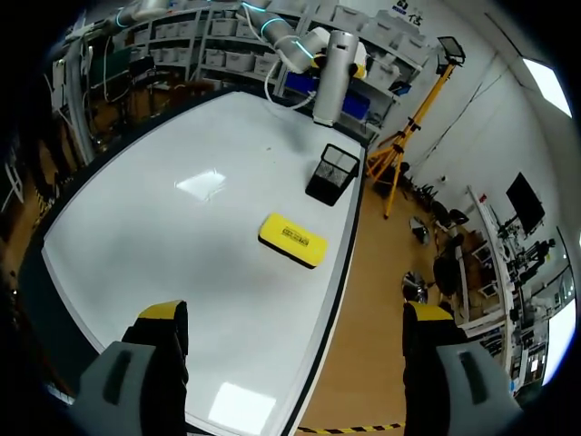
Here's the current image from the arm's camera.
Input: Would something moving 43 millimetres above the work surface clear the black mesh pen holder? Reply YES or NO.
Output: NO.
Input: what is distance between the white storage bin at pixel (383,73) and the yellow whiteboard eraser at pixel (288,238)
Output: 1829 millimetres.
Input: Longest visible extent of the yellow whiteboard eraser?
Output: 110 millimetres.
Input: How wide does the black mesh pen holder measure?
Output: 68 millimetres.
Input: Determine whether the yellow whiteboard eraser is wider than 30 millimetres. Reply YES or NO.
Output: YES.
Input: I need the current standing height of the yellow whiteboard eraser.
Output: 27 millimetres.
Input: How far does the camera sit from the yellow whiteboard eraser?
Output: 307 millimetres.
